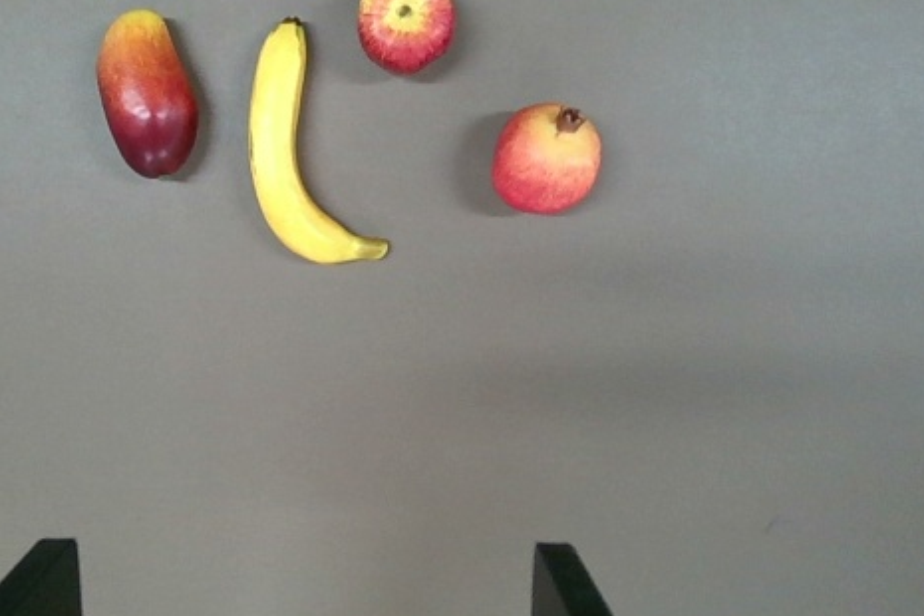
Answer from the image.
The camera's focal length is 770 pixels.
Prompt: State whether the apple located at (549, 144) lies to the right or left of the banana as seen in the image.
Response: right

Prompt: If the goal is to close the gap to the banana, should the gripper travel up or down in the image?
Response: up

Prompt: Which vertical image direction should the gripper follow to keep its distance from the apple?
Response: down

